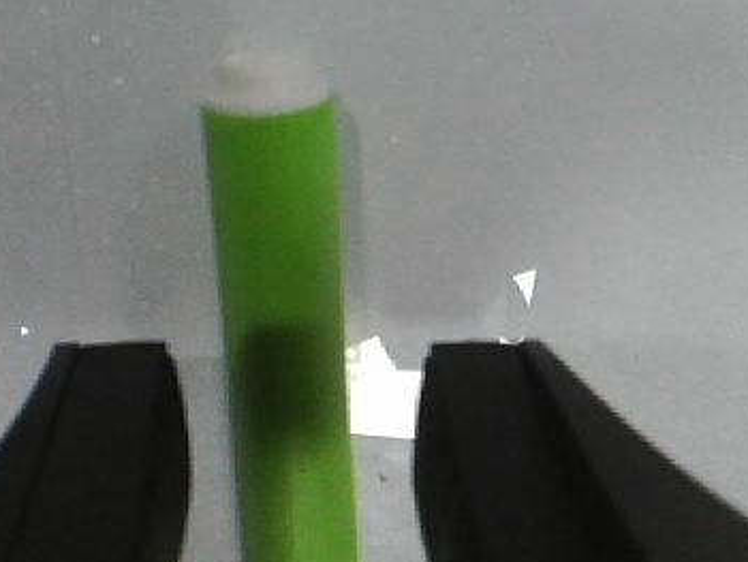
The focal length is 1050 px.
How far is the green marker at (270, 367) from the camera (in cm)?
13.2
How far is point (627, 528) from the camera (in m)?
0.078
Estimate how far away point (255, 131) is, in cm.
12.0
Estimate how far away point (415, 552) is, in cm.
14.7
